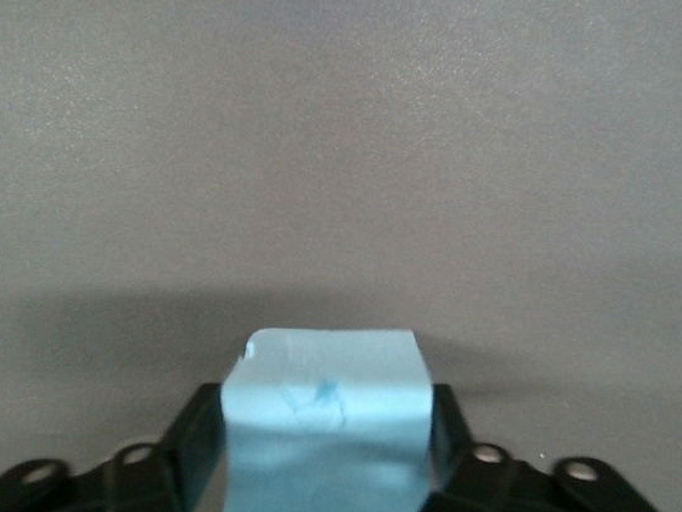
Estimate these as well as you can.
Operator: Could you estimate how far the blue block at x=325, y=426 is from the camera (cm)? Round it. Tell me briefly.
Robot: The distance from the camera to the blue block at x=325, y=426 is 14 centimetres.
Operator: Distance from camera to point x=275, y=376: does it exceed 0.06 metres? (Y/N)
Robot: Y
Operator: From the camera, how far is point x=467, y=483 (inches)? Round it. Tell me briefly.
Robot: Point x=467, y=483 sits 4 inches from the camera.
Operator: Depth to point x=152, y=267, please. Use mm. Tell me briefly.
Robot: The estimated depth of point x=152, y=267 from the camera is 192 millimetres.
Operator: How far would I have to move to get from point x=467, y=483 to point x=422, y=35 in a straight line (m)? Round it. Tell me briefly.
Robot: distance from point x=467, y=483 to point x=422, y=35 is roughly 0.16 metres
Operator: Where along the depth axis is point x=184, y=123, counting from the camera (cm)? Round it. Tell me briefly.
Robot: From the lens, point x=184, y=123 is about 19 centimetres away.
